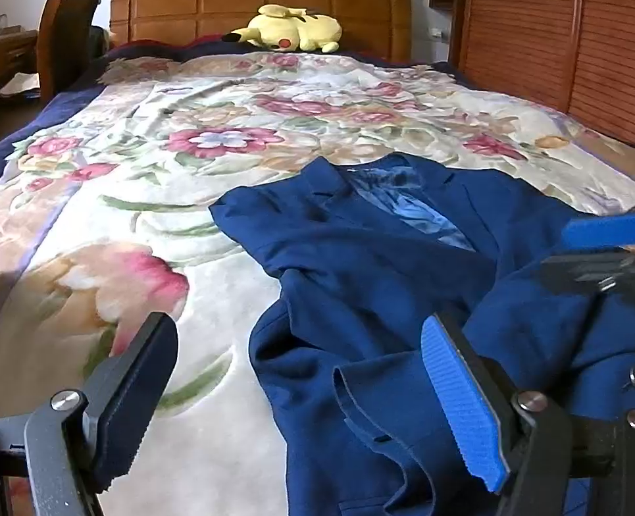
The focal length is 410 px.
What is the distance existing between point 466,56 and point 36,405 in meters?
1.806

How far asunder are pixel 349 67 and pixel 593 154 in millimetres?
994

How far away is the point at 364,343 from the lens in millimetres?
261

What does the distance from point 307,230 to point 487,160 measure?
1.558ft

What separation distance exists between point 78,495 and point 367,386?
19.5 centimetres

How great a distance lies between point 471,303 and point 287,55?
4.597 feet

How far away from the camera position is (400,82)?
131.9 cm

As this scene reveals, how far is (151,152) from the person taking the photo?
1.893 ft

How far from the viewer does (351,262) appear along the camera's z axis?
302 mm

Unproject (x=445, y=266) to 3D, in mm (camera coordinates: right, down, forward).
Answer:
(105, 9, 324)

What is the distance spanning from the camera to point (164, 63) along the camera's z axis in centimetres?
128.1

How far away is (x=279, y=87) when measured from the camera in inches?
43.36

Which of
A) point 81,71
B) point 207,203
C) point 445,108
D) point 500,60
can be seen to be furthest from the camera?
point 500,60

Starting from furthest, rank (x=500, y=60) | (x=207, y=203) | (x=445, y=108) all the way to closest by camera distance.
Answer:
1. (x=500, y=60)
2. (x=445, y=108)
3. (x=207, y=203)

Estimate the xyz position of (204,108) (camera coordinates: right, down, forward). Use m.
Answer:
(-0.254, -0.335, 0.847)

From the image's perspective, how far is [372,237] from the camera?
1.064 feet

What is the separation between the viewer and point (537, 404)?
76mm

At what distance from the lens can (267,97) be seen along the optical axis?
0.973m

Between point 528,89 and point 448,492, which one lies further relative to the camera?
point 528,89

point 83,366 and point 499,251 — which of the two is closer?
point 83,366

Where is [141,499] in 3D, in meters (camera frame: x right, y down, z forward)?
(-0.085, 0.124, 0.163)

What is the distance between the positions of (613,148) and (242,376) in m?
0.860

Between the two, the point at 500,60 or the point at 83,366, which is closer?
the point at 83,366
